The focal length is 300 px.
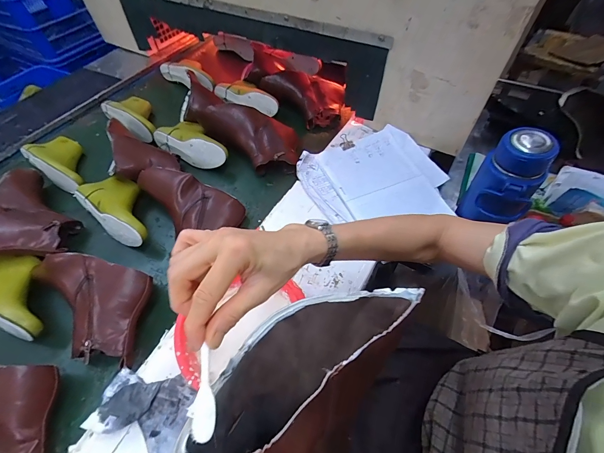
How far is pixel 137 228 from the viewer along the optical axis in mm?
580

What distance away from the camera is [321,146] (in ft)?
2.612

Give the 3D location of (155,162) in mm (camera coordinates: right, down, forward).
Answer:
(-344, -150, 686)

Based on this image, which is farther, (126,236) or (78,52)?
(78,52)

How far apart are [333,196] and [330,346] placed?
0.410m

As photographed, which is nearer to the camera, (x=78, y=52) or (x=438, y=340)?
(x=438, y=340)

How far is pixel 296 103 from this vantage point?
86.2 cm

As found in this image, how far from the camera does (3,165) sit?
0.784m

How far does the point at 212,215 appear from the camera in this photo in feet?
2.020

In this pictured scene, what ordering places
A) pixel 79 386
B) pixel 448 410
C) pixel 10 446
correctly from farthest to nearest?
1. pixel 79 386
2. pixel 10 446
3. pixel 448 410

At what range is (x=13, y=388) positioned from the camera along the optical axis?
418 mm

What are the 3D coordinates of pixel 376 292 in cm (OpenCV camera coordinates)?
(8.4, 7.6, 34.0)

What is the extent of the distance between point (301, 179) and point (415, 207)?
0.870 feet

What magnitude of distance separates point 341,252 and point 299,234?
2.32 inches

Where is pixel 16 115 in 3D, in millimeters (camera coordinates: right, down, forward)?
(-890, -346, 907)

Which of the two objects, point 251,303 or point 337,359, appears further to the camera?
point 337,359

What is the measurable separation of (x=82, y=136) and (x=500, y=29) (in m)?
1.050

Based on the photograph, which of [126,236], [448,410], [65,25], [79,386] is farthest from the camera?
[65,25]

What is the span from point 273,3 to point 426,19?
34.6cm

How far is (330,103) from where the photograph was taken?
82.8cm

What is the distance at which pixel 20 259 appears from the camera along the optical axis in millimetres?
572

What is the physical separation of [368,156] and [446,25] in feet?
0.948

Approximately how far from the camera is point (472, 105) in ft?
2.076
